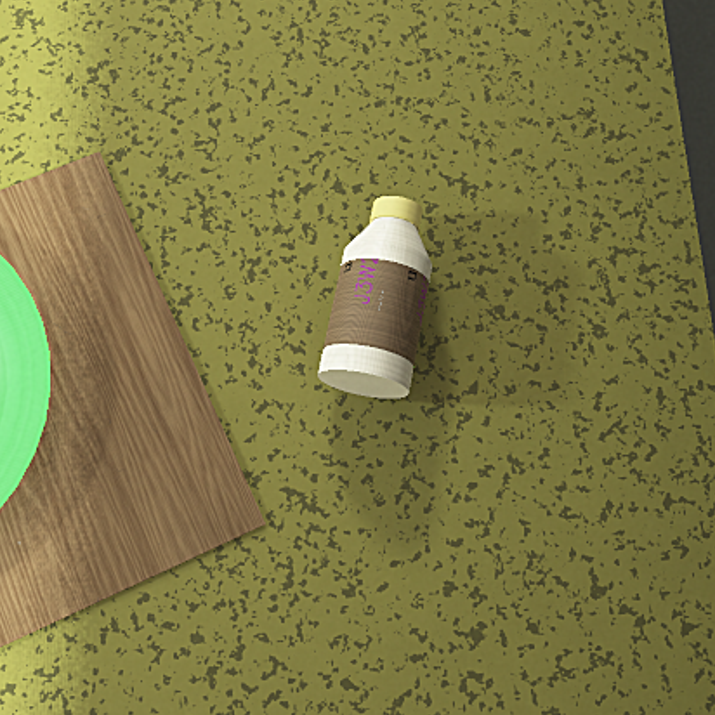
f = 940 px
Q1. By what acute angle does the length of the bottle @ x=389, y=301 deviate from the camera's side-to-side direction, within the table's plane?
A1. 79°

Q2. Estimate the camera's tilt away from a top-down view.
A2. 16°

